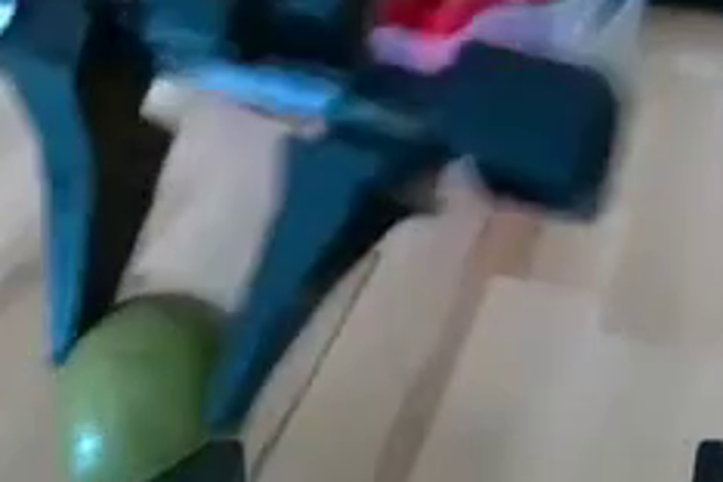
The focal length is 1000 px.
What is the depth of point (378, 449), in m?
0.318
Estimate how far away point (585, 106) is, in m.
0.204
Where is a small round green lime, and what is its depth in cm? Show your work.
Position in the image: (137, 372)
Endpoints: (57, 400), (205, 400)
Span in pixels = 205 − 57 = 148 px
Actual span ≈ 3.7 cm
Distance from the camera = focal length × actual span ÷ span in pixels = 1000 × 3.7 ÷ 148 = 25.0 cm
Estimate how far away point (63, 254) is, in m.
0.247
